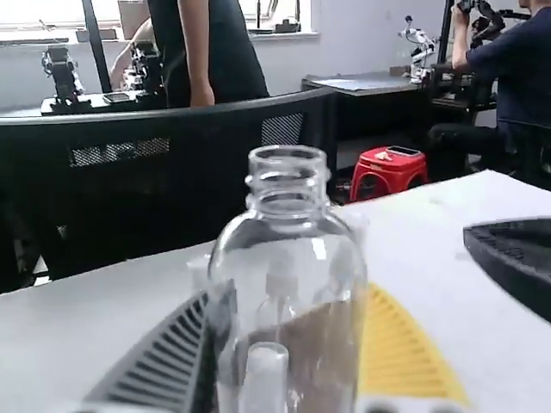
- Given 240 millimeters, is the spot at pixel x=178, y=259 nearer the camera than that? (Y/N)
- N
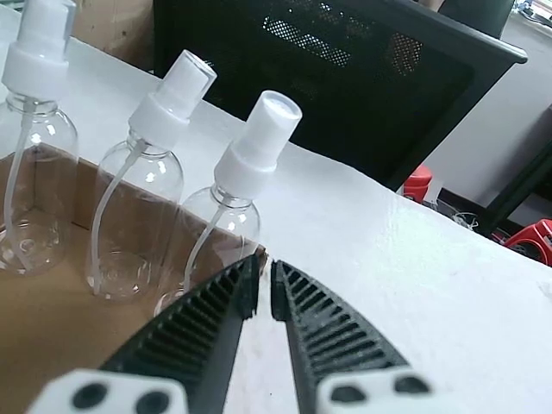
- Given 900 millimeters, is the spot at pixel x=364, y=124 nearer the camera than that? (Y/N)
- Y
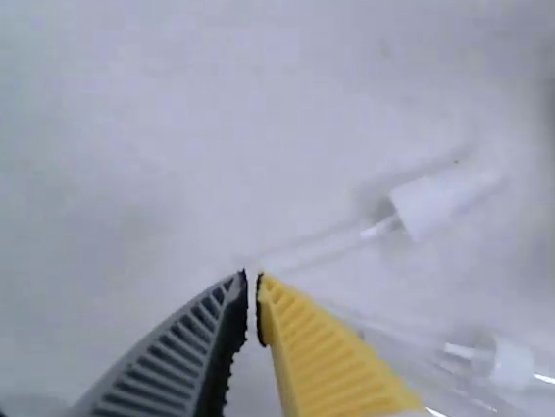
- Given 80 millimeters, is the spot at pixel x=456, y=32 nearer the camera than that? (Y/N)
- N
